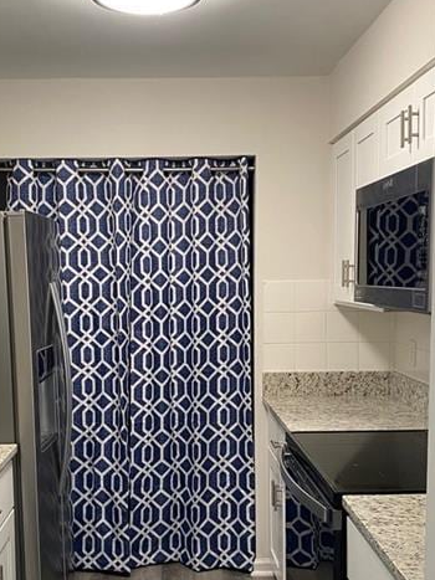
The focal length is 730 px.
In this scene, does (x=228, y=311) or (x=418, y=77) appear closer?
(x=418, y=77)

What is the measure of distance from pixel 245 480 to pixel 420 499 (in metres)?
1.81

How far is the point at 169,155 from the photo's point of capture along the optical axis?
371cm

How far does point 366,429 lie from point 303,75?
1784 mm

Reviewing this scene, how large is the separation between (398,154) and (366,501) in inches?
48.1

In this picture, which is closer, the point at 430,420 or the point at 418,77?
the point at 430,420

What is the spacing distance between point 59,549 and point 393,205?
1937mm

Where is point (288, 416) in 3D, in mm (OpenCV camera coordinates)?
(310, 552, 3170)

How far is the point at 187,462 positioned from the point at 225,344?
651 mm

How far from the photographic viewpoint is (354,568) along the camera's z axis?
6.21 feet

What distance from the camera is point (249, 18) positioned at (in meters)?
2.79

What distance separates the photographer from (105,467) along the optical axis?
3.69 m

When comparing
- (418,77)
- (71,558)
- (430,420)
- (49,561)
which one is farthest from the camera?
(71,558)

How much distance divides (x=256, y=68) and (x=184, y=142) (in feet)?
1.61

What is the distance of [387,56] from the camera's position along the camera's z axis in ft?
8.88

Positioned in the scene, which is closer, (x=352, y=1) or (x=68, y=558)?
(x=352, y=1)

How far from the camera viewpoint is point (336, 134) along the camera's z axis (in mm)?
3550

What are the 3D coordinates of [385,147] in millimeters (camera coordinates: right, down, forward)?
(609, -515, 2739)

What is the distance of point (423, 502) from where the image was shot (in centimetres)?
200

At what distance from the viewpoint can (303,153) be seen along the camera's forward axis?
12.3ft

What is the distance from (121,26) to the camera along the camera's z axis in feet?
9.27

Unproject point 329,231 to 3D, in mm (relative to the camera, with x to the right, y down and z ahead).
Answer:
(558, -287, 3712)

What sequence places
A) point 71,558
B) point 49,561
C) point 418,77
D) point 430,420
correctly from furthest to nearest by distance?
point 71,558, point 49,561, point 418,77, point 430,420
